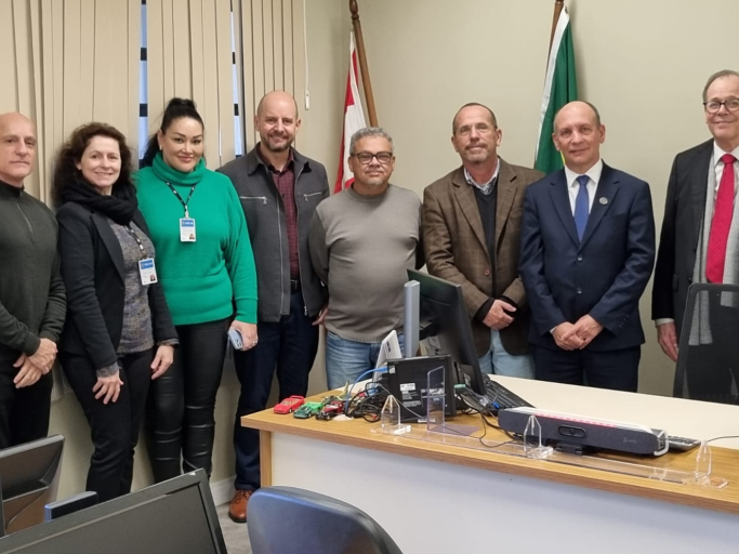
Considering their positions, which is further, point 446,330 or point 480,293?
point 480,293

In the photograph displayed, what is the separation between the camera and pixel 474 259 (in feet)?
11.2

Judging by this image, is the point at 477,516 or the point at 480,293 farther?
the point at 480,293

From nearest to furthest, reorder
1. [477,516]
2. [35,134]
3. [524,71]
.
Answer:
[477,516], [35,134], [524,71]

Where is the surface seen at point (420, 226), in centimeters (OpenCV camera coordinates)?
(23, -23, 357)

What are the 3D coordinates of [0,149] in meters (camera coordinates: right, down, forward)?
(-1.26, -0.43, 2.65)

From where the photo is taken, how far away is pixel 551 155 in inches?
156

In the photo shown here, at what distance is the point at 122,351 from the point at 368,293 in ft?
3.47

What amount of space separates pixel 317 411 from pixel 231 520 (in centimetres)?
158

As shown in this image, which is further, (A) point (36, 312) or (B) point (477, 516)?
(A) point (36, 312)

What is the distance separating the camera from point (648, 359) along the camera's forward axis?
3.92 meters

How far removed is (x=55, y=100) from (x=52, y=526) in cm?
229

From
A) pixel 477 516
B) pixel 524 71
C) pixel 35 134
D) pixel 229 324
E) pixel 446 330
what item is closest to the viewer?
pixel 477 516

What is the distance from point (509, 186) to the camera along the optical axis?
3.45 meters

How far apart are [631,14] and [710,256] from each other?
1434 millimetres

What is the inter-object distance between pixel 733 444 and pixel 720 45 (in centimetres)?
233

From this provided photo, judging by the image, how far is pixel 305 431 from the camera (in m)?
2.20

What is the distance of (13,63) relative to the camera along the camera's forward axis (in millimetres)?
2910

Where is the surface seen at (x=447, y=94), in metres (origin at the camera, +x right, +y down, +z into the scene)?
(0.45, -1.04, 4.50)

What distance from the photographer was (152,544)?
1264mm

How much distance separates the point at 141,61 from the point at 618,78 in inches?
90.5

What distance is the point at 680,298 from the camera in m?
3.21

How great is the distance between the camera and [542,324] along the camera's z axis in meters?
3.17
